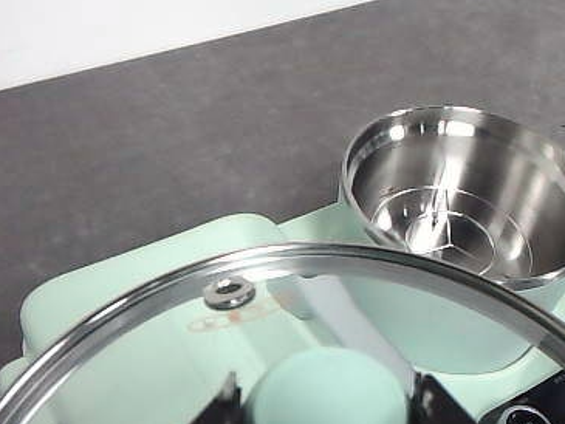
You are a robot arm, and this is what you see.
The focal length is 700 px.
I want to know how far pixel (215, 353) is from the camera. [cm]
38.5
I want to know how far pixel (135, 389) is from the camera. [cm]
37.4
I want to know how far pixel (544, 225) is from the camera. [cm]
45.3
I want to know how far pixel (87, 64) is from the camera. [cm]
72.2
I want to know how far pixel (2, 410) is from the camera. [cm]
16.2
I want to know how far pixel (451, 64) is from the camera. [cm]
77.6
